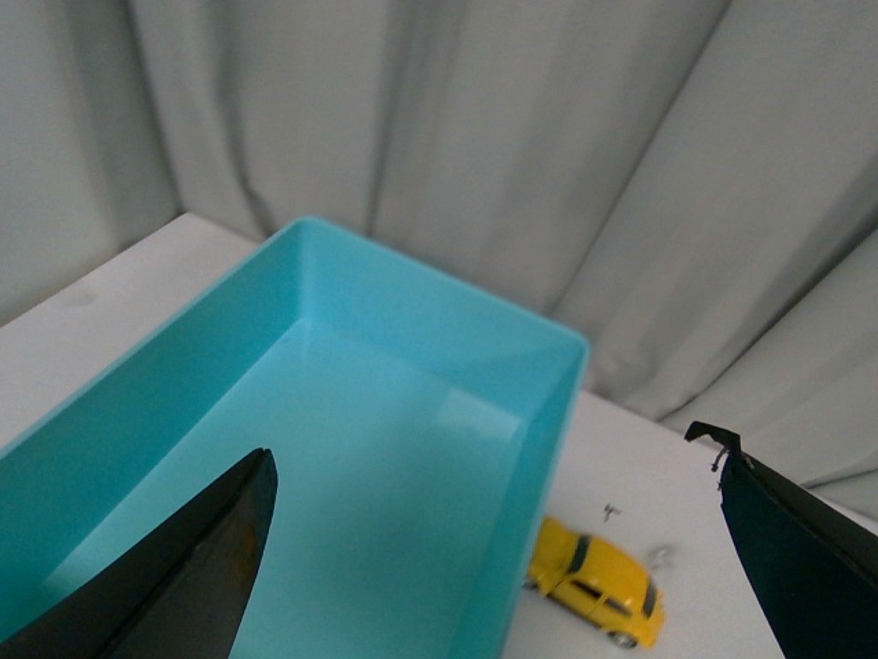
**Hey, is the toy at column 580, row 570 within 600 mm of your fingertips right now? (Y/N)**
Y

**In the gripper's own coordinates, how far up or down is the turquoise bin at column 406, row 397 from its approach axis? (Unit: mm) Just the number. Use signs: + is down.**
197

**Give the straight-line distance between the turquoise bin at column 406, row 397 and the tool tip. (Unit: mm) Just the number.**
349

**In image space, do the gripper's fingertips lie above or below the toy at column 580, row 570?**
above

